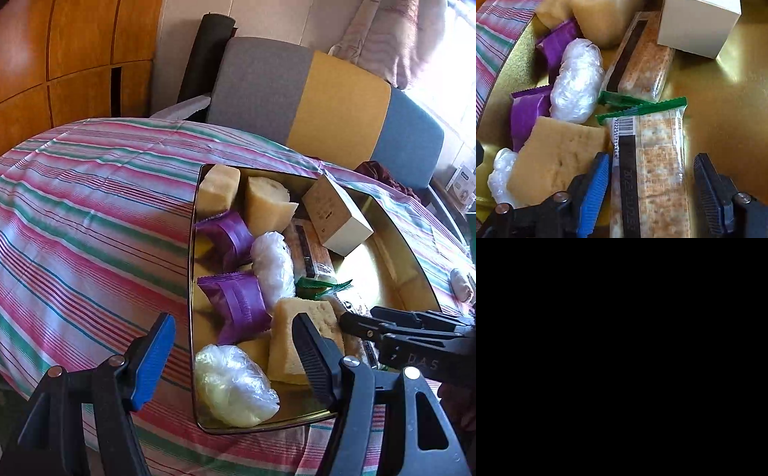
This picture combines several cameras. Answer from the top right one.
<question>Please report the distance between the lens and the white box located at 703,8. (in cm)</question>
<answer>11.0</answer>
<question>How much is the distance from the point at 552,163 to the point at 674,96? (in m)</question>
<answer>0.102</answer>
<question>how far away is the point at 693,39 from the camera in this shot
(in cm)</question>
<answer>13.7</answer>
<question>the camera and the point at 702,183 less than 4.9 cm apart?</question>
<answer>no</answer>
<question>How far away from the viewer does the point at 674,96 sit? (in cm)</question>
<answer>15.7</answer>
